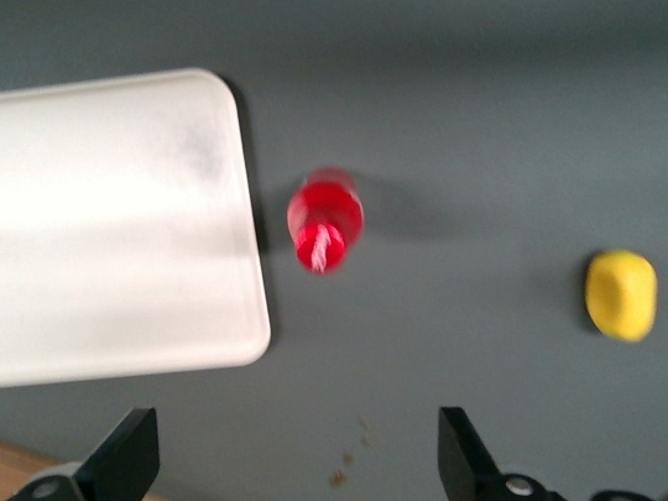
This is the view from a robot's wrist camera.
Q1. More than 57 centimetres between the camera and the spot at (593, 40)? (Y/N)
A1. N

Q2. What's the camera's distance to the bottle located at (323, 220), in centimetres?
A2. 26 centimetres

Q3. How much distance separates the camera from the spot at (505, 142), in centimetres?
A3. 41 centimetres

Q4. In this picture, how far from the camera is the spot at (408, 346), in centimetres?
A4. 46 centimetres

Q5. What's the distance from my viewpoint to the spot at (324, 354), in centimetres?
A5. 46 centimetres

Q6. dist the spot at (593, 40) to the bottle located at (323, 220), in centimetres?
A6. 30 centimetres

